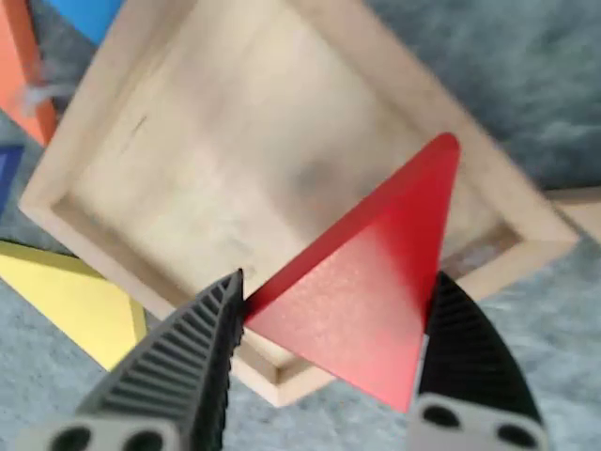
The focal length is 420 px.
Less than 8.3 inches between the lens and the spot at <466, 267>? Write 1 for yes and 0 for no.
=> 1
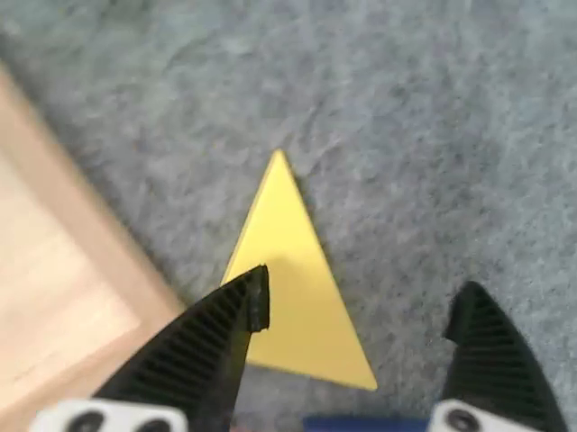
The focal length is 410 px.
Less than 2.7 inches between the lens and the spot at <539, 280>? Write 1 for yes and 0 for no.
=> 0
